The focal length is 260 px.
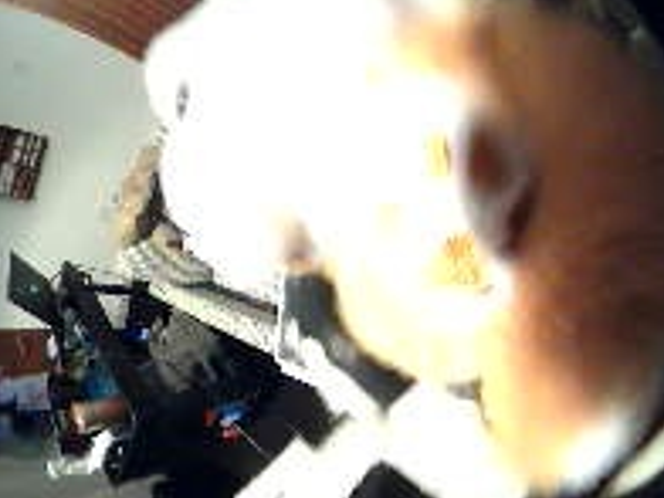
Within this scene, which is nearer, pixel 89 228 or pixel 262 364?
pixel 262 364

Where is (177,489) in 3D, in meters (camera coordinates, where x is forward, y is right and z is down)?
(0.815, -0.715, 1.284)

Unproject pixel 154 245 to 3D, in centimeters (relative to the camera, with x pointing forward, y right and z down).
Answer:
(75.5, -61.4, -2.6)

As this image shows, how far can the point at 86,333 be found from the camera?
0.555 meters

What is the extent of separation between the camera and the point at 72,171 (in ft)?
4.439

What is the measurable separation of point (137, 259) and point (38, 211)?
1.620 meters

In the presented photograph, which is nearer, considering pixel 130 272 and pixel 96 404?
pixel 96 404

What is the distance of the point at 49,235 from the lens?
1.221m

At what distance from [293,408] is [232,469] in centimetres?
62.7

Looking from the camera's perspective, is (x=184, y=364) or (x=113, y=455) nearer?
(x=113, y=455)

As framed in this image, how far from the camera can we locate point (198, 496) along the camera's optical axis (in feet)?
2.744

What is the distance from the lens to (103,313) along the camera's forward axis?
718 mm

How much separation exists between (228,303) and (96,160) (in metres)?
2.026

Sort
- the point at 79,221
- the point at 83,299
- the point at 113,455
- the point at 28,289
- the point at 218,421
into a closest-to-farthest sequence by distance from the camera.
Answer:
the point at 113,455, the point at 28,289, the point at 83,299, the point at 218,421, the point at 79,221

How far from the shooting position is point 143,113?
1.871 meters

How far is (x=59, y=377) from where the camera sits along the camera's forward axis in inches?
21.77

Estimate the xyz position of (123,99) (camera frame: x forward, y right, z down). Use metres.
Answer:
(1.654, -1.762, -1.473)

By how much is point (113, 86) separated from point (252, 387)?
2692 millimetres

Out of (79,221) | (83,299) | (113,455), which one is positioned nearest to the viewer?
(113,455)

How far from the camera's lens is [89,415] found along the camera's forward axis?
354 mm

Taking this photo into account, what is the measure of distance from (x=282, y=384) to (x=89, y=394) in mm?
884

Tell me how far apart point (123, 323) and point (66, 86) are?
7.738 feet

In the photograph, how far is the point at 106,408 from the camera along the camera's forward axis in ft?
1.319
